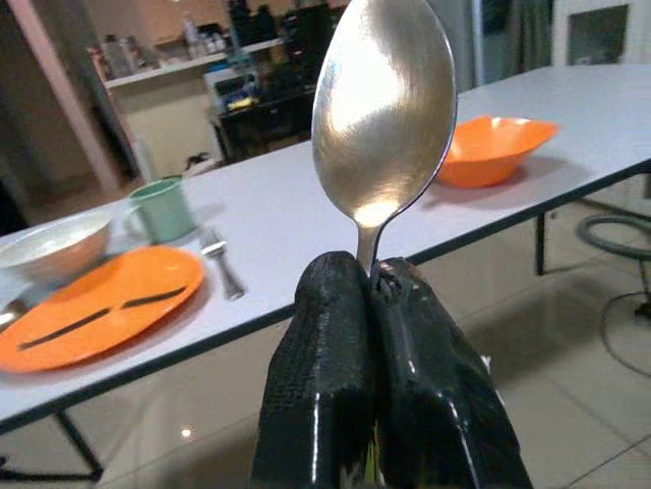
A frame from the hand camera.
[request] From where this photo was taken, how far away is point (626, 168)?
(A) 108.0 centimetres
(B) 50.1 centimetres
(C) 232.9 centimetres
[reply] (B)
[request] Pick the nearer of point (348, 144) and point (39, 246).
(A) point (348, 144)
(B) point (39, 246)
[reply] (A)
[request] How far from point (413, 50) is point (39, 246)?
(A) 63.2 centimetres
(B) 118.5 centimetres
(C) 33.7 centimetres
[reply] (A)
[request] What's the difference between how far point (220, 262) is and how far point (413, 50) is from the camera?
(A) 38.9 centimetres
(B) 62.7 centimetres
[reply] (A)
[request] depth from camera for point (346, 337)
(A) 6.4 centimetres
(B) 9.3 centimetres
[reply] (A)
